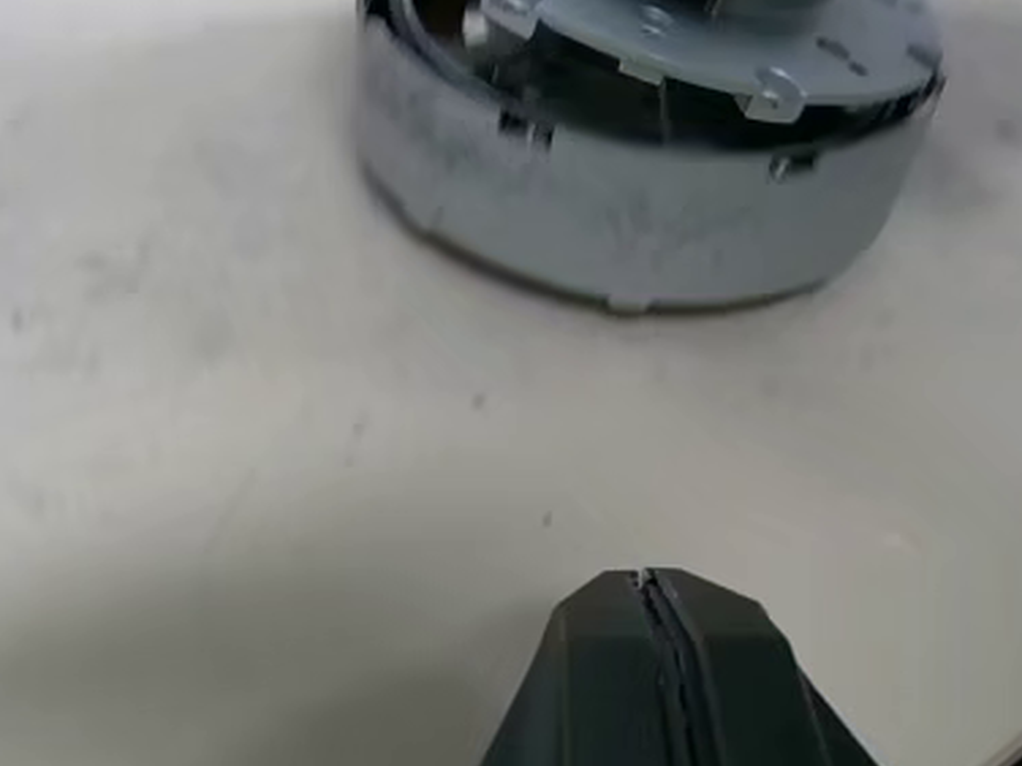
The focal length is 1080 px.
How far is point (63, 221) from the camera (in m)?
0.148
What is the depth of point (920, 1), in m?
0.158
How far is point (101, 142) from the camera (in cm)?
16.0
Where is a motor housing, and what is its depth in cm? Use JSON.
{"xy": [631, 161], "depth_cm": 13.5}
